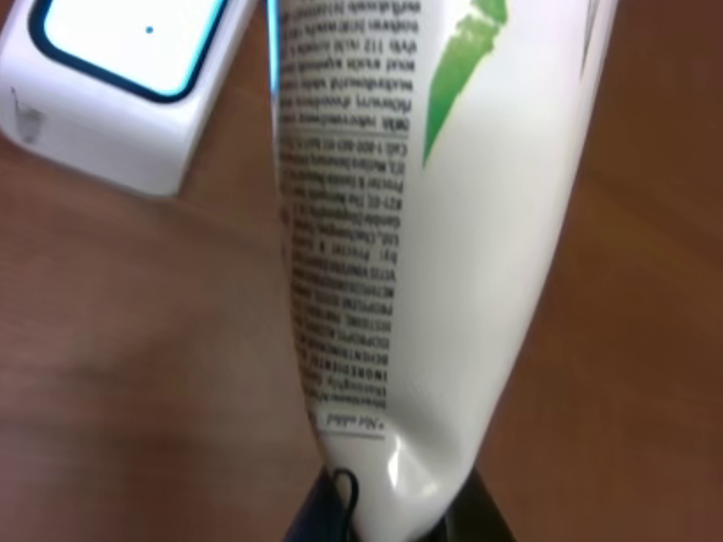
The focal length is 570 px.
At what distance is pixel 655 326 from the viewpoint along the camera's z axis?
1.423ft

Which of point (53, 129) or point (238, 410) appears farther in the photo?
point (238, 410)

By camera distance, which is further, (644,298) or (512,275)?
(644,298)

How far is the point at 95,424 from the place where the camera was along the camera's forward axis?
28.5 cm

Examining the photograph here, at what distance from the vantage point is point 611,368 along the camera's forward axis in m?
0.408

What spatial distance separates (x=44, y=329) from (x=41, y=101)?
10.8 cm

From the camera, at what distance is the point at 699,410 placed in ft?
1.409

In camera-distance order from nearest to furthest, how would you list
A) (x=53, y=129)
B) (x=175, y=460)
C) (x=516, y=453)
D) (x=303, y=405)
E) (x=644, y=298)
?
1. (x=53, y=129)
2. (x=175, y=460)
3. (x=303, y=405)
4. (x=516, y=453)
5. (x=644, y=298)

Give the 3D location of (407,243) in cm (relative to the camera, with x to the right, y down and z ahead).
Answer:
(0.6, -0.3, 7.2)

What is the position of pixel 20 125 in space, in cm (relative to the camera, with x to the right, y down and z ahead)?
(-16.0, -6.8, 27.6)

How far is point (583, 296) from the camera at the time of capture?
0.414 meters

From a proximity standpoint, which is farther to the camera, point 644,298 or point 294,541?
point 644,298

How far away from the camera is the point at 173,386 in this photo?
0.301 m

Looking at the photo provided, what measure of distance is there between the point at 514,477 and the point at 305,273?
32.6 centimetres

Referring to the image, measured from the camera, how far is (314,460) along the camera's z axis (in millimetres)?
318

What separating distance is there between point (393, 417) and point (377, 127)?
0.126ft

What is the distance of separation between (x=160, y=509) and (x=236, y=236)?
0.146 meters

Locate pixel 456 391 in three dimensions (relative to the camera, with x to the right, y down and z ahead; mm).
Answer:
(13, 16, 75)

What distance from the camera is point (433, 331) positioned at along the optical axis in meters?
0.074

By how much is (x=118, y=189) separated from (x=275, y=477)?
0.176 m

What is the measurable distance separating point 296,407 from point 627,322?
0.860 feet

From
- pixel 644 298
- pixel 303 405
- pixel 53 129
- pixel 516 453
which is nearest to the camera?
pixel 53 129

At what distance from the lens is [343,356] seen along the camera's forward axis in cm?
7.8
